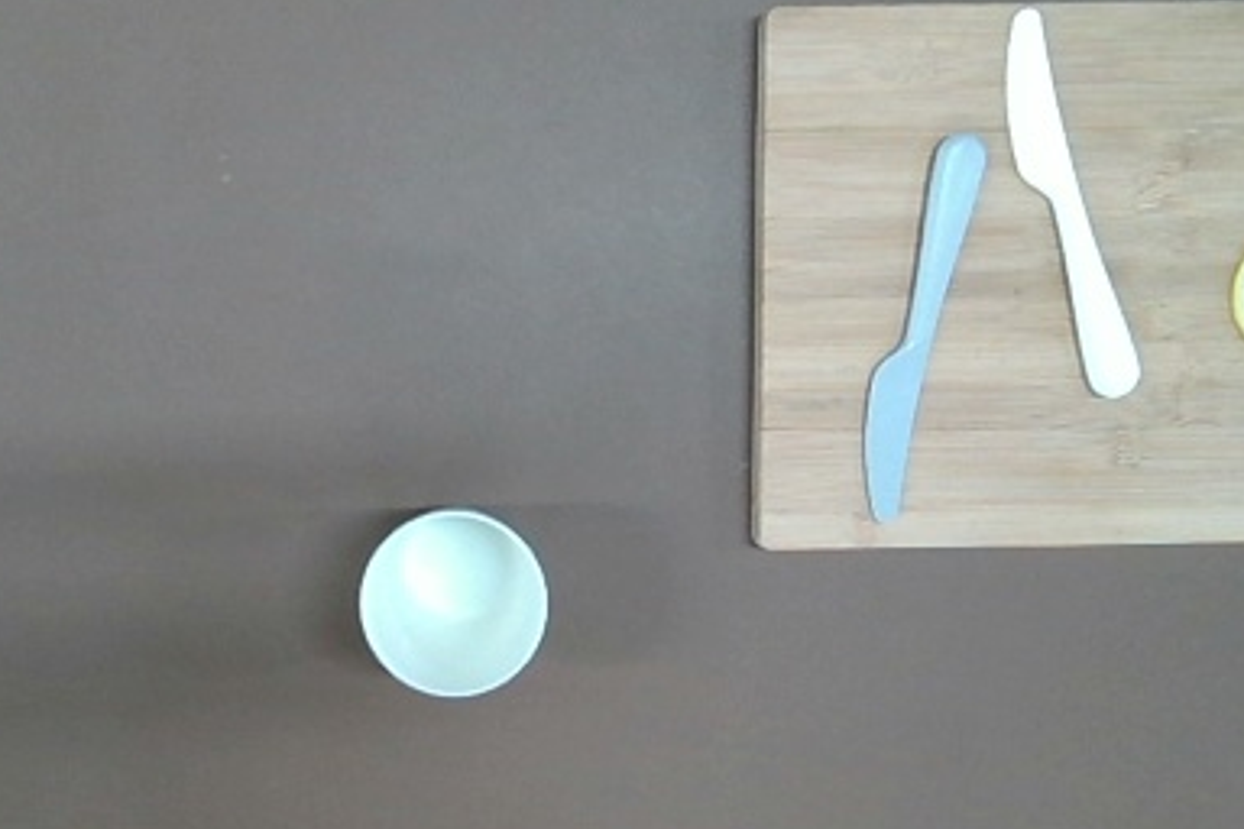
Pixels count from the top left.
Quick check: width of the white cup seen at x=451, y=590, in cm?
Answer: 8.1 cm
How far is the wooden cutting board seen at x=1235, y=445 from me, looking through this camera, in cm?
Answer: 57.5 cm
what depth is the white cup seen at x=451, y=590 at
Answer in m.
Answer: 0.571 m
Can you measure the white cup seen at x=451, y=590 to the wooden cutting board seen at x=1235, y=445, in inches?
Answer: 14.5 in
